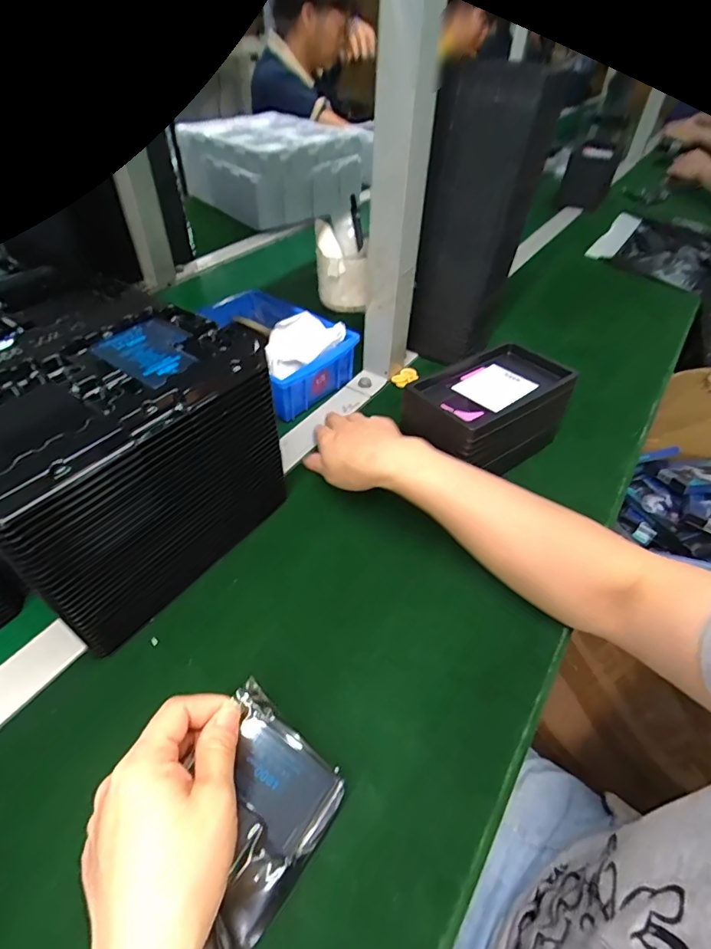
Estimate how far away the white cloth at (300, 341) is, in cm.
58.2
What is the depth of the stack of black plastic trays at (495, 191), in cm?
56.0
